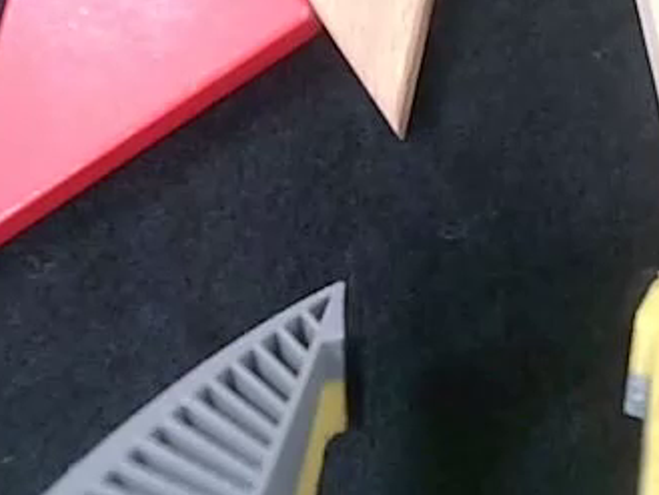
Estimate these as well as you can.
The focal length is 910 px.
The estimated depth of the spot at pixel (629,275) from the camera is 13.1 centimeters.
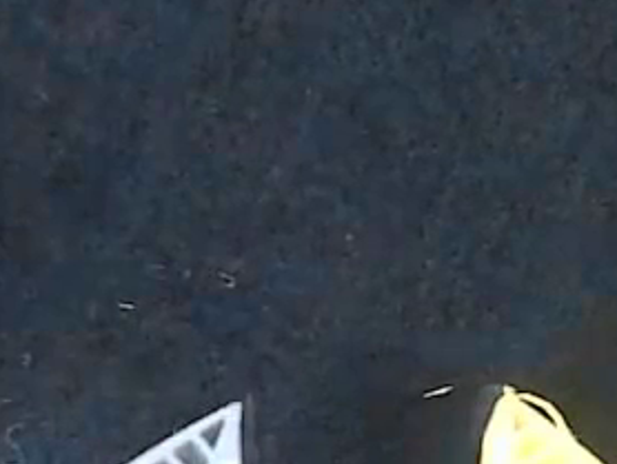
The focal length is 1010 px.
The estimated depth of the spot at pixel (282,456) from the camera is 14.1 centimeters.
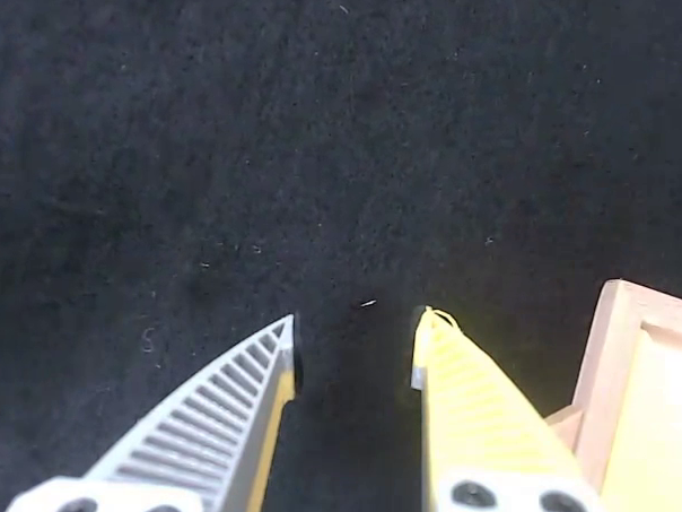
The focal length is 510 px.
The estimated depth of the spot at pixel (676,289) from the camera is 15.0 centimeters.
